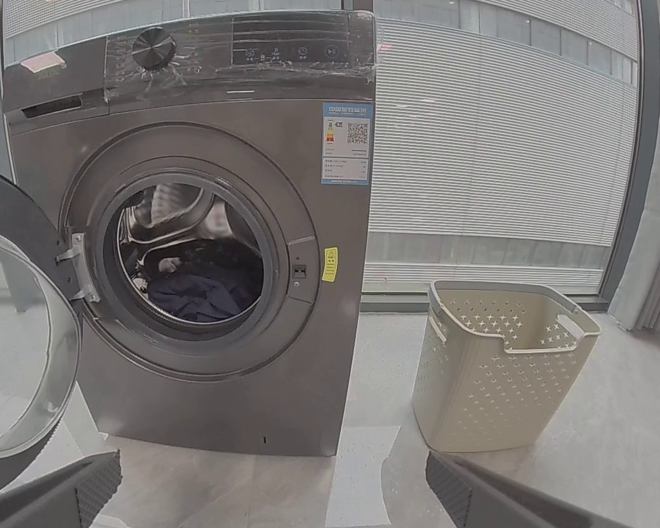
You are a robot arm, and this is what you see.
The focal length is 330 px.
the spot at column 217, row 456 depth from viewpoint: 65.3 cm
measured depth of the basket at pixel column 497, row 363: 62.1 cm
closest between the spot at column 459, row 164 and the spot at column 466, row 291: The spot at column 466, row 291
